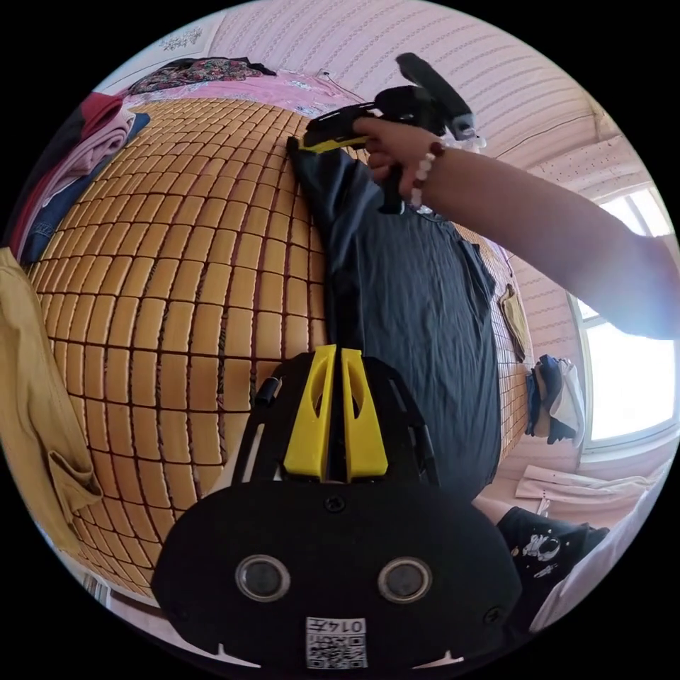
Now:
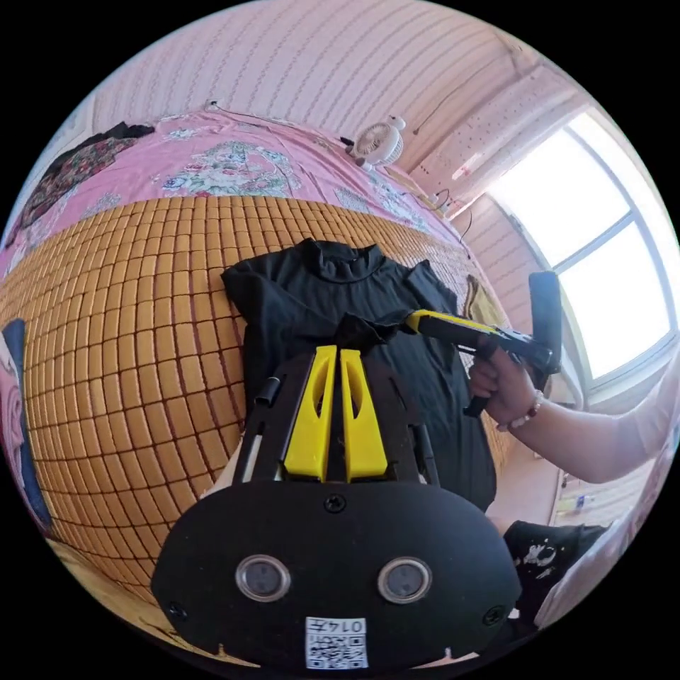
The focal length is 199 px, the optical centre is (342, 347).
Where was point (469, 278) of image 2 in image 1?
[508, 286]
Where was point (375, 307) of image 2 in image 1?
[435, 241]
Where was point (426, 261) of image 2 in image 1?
[477, 246]
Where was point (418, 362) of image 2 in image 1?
[459, 296]
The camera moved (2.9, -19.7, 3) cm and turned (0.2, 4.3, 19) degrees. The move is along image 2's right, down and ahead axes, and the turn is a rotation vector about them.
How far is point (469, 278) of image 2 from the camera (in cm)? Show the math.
In image 1: (508, 286)
Lens distortion: too large to triangulate
Estimated depth ≈ 69.4 cm
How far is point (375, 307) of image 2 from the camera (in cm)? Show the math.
In image 1: (435, 241)
Lens distortion: too large to triangulate
Estimated depth ≈ 33.8 cm
